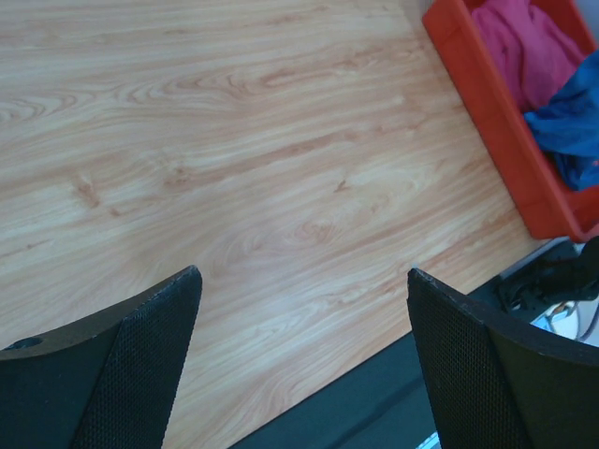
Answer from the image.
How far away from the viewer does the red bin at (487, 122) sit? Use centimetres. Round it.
56 cm.
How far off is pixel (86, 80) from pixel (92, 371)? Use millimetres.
399 mm.
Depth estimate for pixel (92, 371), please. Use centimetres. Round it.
7 cm.
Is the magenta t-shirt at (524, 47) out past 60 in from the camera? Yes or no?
No.
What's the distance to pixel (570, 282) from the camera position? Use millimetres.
485 mm.
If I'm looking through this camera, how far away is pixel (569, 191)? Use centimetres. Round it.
63 cm.
